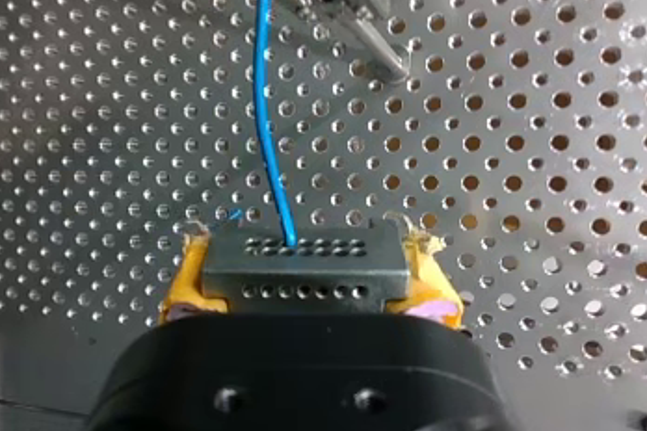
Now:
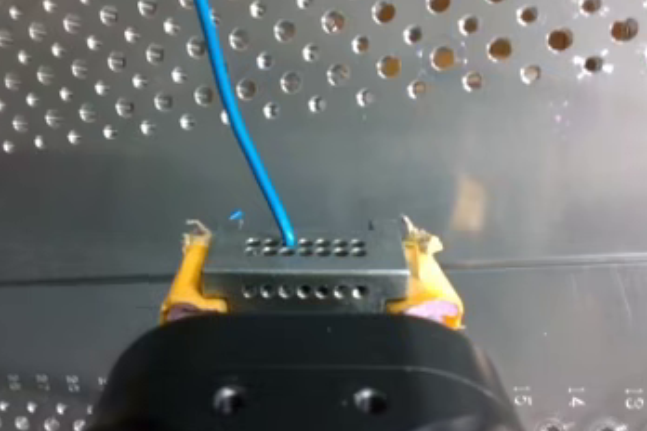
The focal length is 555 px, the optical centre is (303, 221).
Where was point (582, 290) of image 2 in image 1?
out of view
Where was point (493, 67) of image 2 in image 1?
[500, 353]
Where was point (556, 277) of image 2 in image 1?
out of view
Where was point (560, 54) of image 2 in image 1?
[547, 356]
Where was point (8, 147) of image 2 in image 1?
[122, 318]
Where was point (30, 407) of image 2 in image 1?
out of view
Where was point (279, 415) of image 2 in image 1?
on the gripper
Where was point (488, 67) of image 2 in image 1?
[496, 352]
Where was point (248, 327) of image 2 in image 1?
on the gripper
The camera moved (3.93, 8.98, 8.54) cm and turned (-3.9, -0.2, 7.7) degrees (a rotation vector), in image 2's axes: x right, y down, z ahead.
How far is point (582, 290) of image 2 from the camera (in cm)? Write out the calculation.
Match in image 1: out of view, so can't triangulate
Depth by eye ≈ 20.9 cm
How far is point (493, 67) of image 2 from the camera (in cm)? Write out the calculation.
Match in image 1: (500, 353)
Lens distortion: small
Without the rotation = (500, 353) rotated by (3.9, 0.2, -7.7) degrees = (513, 287)
Shift in y = 287 - 67 = 220 px
Pixels from centre = 287 - 221 = 66 px
Depth = (focal length × move down - pixels from centre × move ahead) / shift = (555 × 8.98 - 66 × 8.54) / 220 = (4983.9 - 563.64) / 220 = 4420.26 / 220 = 20.1 cm
